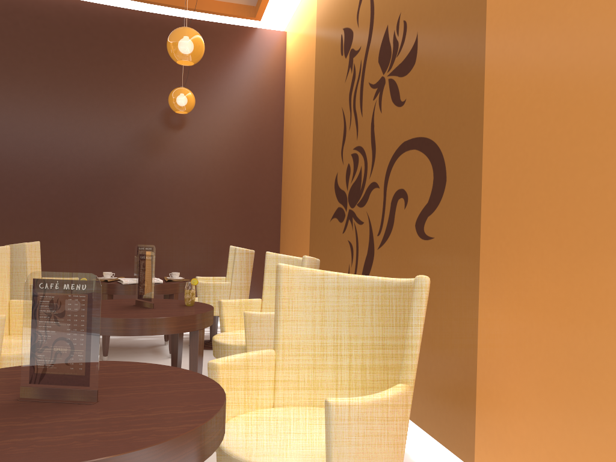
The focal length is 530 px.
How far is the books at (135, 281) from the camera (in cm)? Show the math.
Edges: (118, 281), (163, 281)
Physical size ≈ 40.8 cm
Apparent size = 163 − 118 = 45 px
Depth = focal length × physical size / apparent size = 530 × 40.8 / 45 = 480.5 cm
